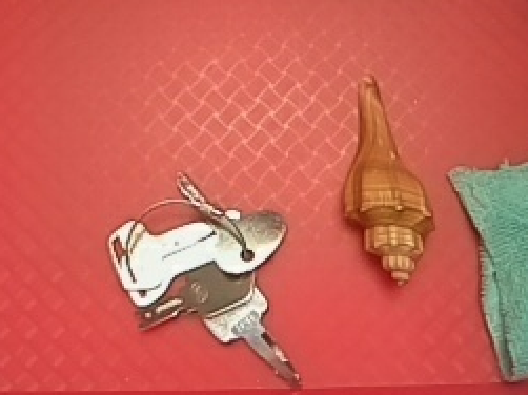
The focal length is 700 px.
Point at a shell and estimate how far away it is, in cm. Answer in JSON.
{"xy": [383, 188], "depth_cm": 26.7}
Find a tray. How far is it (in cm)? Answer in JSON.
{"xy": [5, 24], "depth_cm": 31.0}
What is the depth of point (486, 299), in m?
0.287
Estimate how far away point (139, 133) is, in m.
0.302
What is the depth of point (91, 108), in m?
0.304
